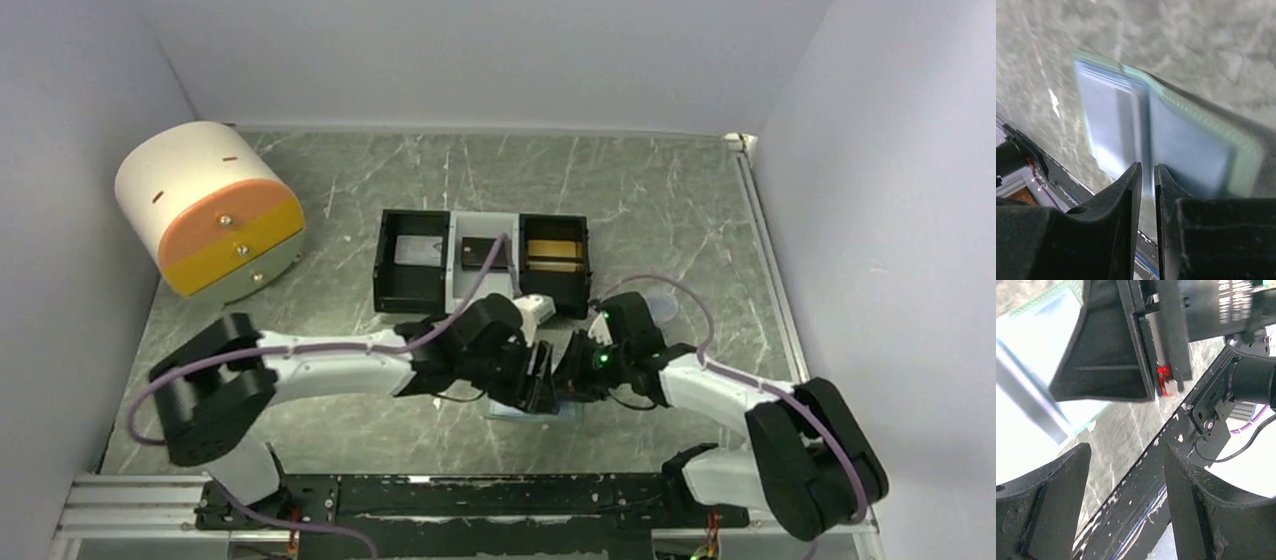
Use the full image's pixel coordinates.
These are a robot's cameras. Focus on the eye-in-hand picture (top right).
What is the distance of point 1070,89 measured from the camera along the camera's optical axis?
0.725ft

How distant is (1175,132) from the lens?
0.432 ft

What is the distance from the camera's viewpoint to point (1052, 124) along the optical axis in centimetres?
31.1

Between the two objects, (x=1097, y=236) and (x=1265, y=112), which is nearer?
(x=1097, y=236)

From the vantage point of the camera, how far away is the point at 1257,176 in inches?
4.25

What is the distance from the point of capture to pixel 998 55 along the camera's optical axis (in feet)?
1.143

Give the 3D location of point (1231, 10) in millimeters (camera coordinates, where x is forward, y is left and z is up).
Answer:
(83, -36, 49)

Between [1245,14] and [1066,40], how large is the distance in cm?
14.5

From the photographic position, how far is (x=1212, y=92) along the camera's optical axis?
106mm

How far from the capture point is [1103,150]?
0.652 ft

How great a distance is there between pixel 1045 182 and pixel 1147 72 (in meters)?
0.471

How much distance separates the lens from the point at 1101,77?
0.157 meters

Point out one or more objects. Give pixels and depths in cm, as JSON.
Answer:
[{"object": "card holder", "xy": [1193, 151], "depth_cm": 12.6}]

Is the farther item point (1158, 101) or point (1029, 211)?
point (1158, 101)

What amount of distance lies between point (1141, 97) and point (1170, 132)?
27 millimetres

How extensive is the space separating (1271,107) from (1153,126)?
0.072 metres

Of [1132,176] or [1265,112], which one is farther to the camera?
[1132,176]

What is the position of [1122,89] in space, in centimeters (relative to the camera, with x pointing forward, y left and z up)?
(14.5, 0.8, 3.1)
